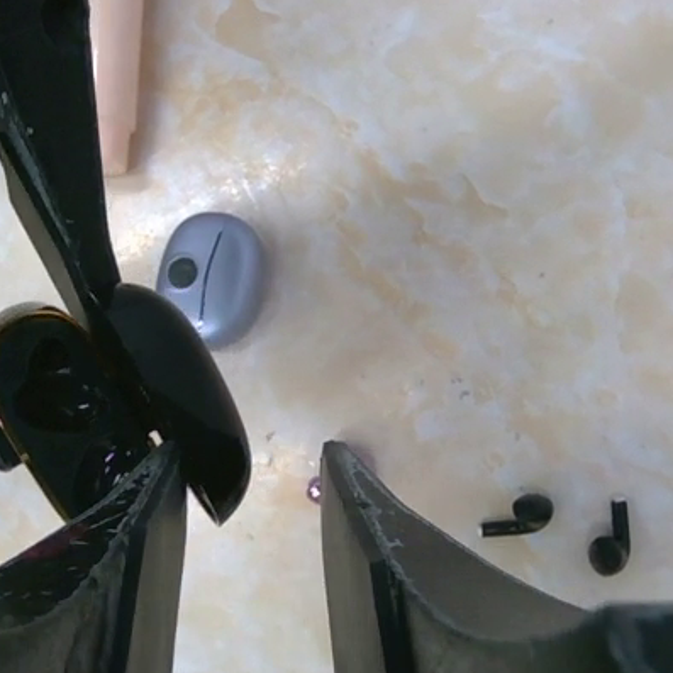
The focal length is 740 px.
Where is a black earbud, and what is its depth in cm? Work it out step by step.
Position in the image: (609, 550)
Edge pixels: (599, 571), (628, 514)
Size in the image = √((628 − 599)² + (571 − 514)²) = 64 px
Real size ≈ 2.6 cm
Distance = focal length × real size / size in the image = 740 × 2.6 / 64 = 30.1 cm
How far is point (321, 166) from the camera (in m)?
0.346
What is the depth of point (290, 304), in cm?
34.2
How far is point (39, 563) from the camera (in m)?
0.086
